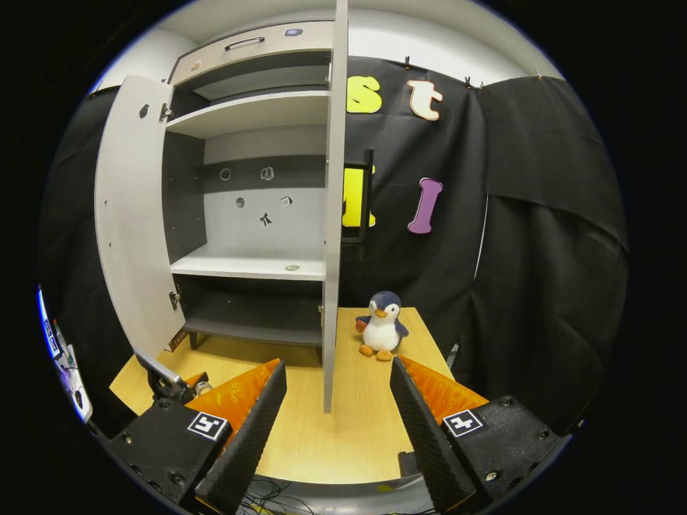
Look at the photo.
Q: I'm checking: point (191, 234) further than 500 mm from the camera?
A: yes
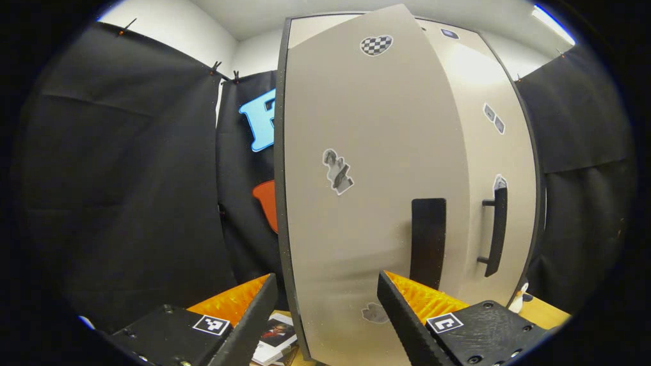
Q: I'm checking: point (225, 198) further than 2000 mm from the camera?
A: no
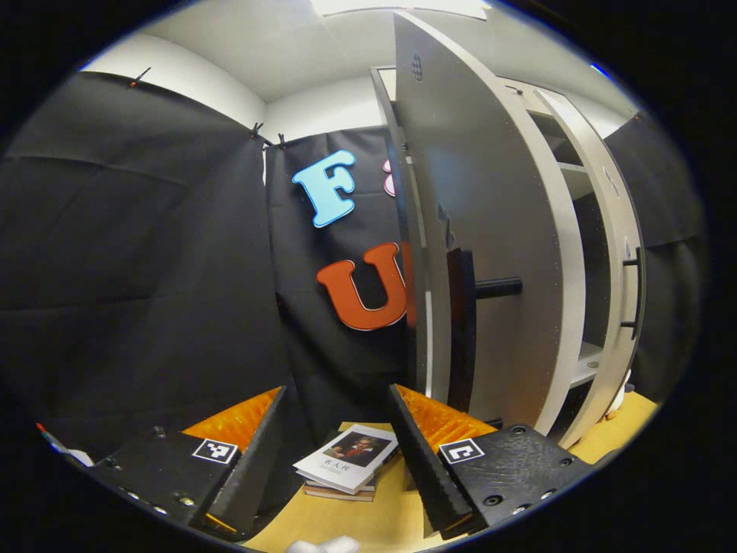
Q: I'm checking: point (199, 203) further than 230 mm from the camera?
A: yes
